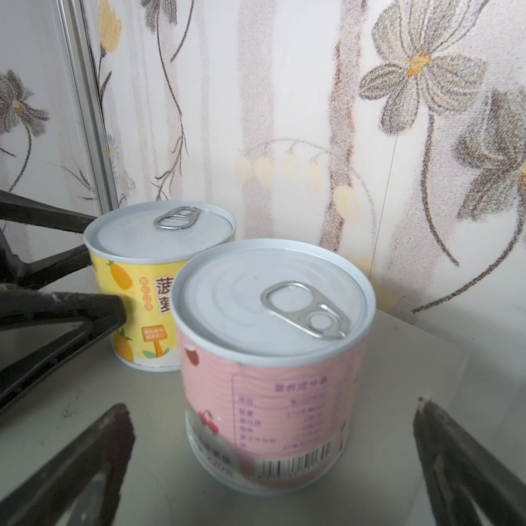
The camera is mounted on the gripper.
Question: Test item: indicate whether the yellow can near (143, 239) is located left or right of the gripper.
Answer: left

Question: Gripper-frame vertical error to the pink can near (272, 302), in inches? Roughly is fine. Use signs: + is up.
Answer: 1

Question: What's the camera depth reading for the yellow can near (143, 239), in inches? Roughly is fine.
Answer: 6

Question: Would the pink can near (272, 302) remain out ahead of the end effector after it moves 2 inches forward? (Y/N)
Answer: N

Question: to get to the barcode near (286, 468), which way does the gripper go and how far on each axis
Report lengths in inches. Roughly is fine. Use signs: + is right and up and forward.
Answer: [0, -1, 0]

